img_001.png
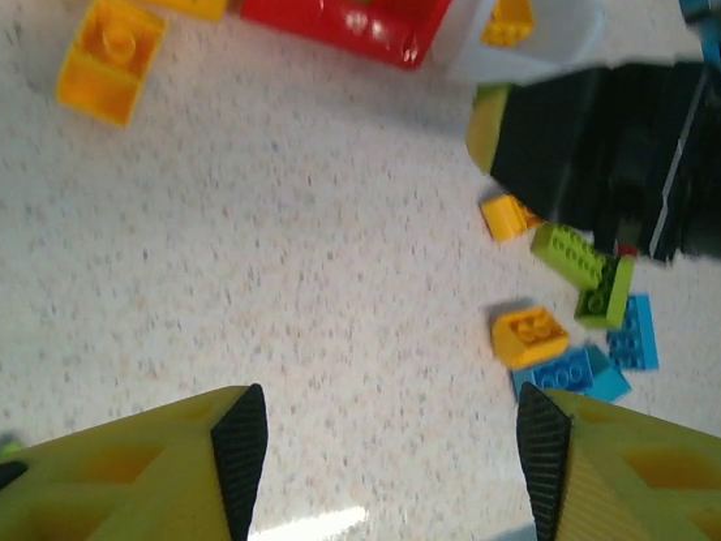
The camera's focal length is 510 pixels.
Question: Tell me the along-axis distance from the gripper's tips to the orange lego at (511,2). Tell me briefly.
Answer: Approx. 38 centimetres.

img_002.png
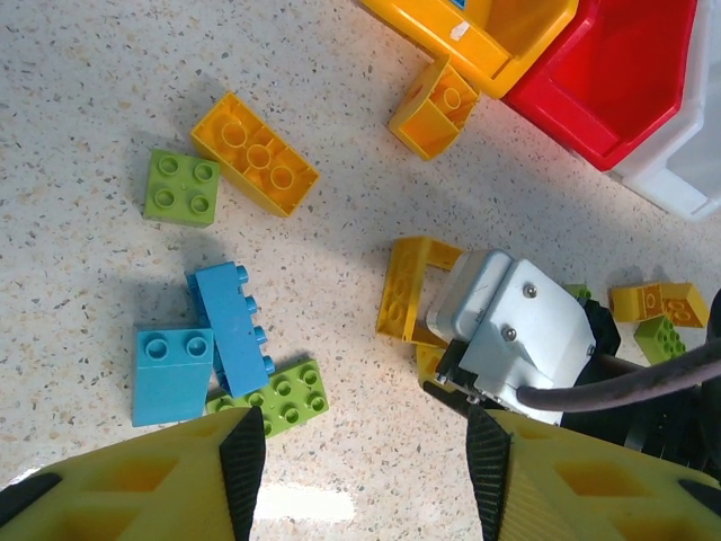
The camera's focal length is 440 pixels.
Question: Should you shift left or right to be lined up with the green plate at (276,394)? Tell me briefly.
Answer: Left for the green plate at (276,394).

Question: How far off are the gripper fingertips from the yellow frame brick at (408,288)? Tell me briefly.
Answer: About 17 centimetres from the yellow frame brick at (408,288).

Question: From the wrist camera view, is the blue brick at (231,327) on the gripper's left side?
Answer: yes

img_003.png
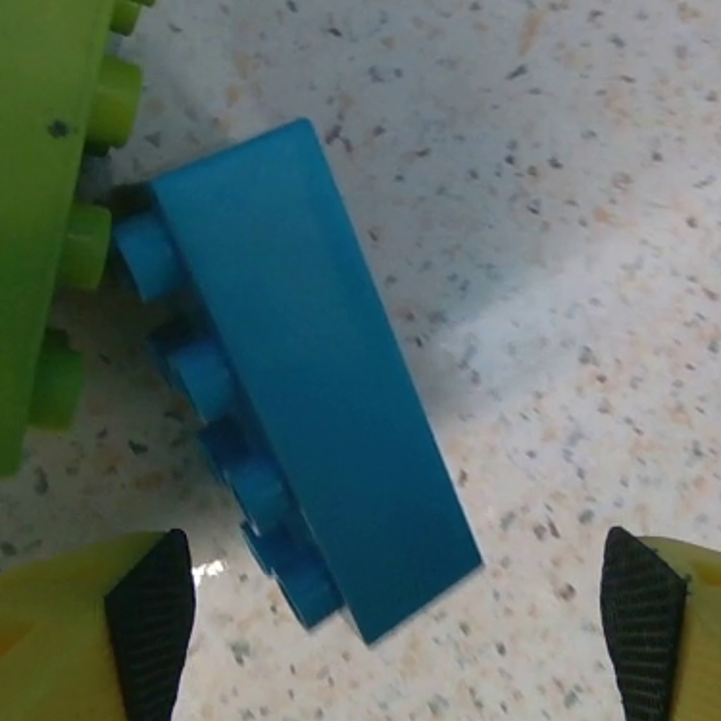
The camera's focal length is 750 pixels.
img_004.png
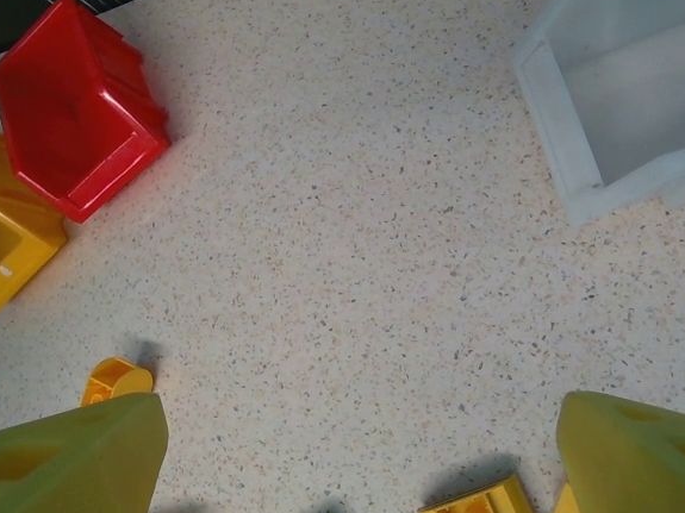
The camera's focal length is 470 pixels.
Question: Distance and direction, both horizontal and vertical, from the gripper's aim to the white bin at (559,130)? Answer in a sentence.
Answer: Translate 11 centimetres to the right and 1 centimetre up.

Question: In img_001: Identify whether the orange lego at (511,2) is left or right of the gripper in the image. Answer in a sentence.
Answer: It's right for the orange lego at (511,2).

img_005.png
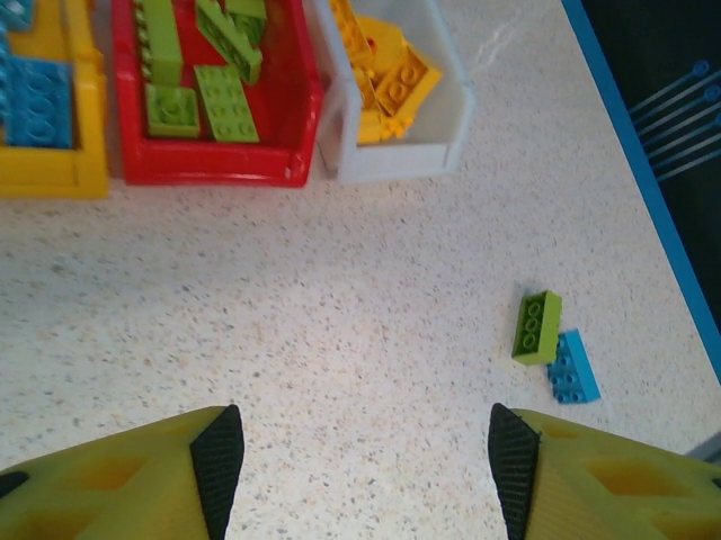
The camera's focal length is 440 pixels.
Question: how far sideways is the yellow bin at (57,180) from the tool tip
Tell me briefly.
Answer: Looks like 17 centimetres to the left.

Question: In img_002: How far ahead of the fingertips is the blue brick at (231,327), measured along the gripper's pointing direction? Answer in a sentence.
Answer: I'd say 10 centimetres.

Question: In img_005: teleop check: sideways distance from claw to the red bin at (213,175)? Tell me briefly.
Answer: Maybe 10 centimetres to the left.

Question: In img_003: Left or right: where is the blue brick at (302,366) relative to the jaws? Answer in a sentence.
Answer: That's left.

